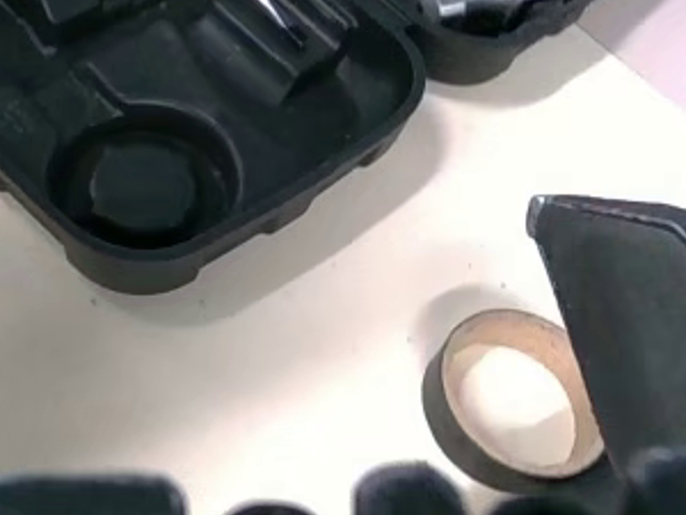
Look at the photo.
Q: Give me the direct distance from the surface at x=636, y=8 to the surface at x=485, y=74.
A: 9.0 cm.
Q: Can you tell how far the surface at x=67, y=424 is from the camera?
A: 23.8 cm.
Q: Given the surface at x=138, y=278 and the surface at x=595, y=262, return the one farther from the camera.
A: The surface at x=138, y=278.
Q: Depth to the surface at x=195, y=470, please.
A: 24.1 cm.
Q: closer one? the surface at x=636, y=8 / the surface at x=485, y=74
A: The surface at x=485, y=74.
Q: What's the camera's distance to the surface at x=561, y=1?
A: 33.0 cm.
